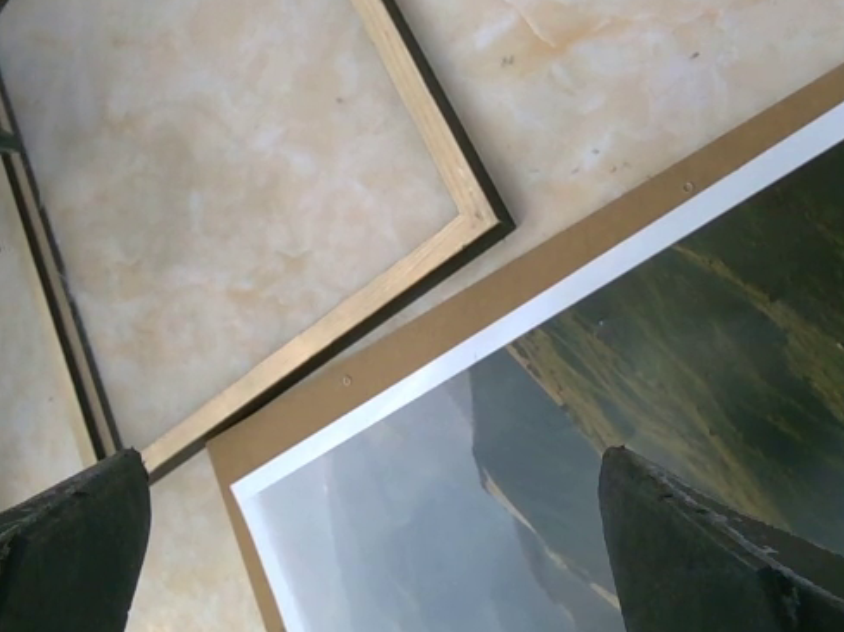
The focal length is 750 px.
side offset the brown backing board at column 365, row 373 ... left: 0.4in
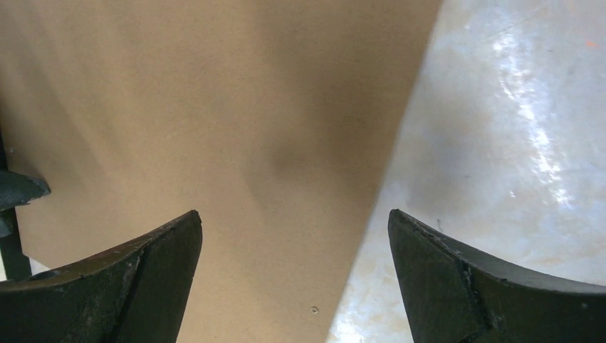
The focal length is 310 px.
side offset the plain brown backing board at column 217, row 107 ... left: 1.8in
